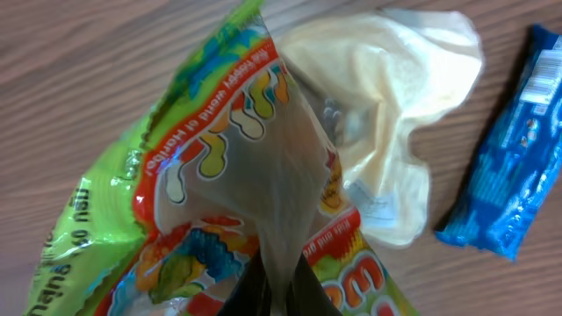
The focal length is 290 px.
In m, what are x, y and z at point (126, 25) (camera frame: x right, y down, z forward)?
(-0.121, -0.105, 0.225)

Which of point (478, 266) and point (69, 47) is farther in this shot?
point (478, 266)

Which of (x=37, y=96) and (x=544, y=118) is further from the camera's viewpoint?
(x=37, y=96)

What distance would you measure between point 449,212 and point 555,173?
80 millimetres

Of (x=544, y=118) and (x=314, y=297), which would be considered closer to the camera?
(x=314, y=297)

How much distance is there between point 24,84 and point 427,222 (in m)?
0.371

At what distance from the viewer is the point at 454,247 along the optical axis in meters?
0.266

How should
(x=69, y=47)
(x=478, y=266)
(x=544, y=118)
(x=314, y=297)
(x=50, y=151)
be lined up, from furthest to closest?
(x=478, y=266) > (x=50, y=151) > (x=69, y=47) > (x=544, y=118) > (x=314, y=297)

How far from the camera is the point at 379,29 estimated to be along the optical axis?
0.668ft

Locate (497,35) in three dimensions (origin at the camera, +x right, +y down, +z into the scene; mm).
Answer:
(173, -96, 223)

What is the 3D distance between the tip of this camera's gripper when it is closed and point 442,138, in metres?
0.210

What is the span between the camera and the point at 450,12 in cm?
22.0

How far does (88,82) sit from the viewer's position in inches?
9.29

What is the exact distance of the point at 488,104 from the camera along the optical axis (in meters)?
0.236

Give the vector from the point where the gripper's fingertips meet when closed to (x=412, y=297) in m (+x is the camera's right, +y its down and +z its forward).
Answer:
(0.132, 0.104, 0.184)

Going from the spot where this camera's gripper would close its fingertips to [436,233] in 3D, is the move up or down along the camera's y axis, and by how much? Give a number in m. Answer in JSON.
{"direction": "down", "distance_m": 0.035}

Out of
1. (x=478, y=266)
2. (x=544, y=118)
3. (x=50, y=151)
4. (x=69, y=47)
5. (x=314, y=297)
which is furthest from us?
(x=478, y=266)

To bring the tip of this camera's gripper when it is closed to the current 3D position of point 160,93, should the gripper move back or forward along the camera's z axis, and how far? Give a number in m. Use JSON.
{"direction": "forward", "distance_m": 0.142}

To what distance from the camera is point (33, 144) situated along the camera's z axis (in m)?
0.249

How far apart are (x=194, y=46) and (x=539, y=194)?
0.291 meters

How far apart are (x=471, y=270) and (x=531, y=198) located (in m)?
0.096

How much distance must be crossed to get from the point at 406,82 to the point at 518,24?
0.356 feet

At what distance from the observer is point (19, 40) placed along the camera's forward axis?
0.229 meters

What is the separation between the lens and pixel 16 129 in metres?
0.246

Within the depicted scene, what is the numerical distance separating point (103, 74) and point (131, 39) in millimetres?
38

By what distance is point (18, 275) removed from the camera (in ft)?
0.921

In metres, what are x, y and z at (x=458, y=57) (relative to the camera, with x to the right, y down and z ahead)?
(0.132, -0.073, 0.207)
